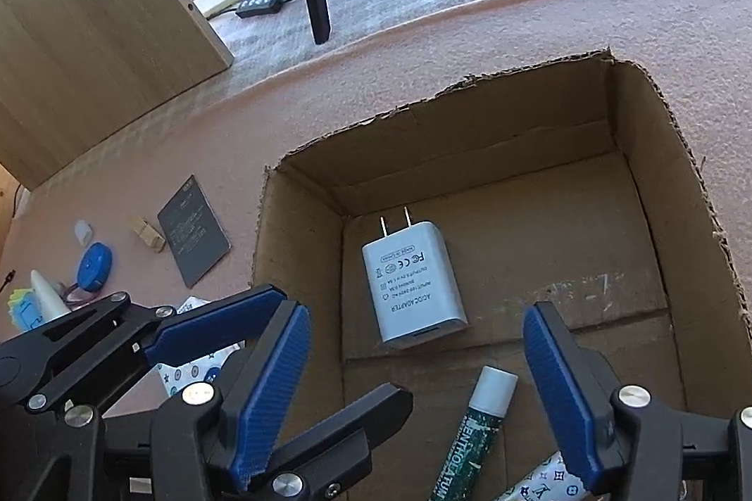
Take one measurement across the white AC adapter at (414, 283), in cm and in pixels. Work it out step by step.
Actual span ~ 3.7 cm
Endpoints: (371, 296), (453, 273)
Apparent span = sqrt((453 - 371)**2 + (296 - 273)**2) = 85 px
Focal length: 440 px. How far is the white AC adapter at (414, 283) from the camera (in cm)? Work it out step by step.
Distance = focal length * actual span / apparent span = 440 * 3.7 / 85 = 19.2 cm
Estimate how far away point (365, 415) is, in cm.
10.5
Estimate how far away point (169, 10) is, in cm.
33.1
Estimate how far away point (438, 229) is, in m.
0.20
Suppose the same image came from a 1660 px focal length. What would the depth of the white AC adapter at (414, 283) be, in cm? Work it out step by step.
Distance = focal length * actual span / apparent span = 1660 * 3.7 / 85 = 72.3 cm
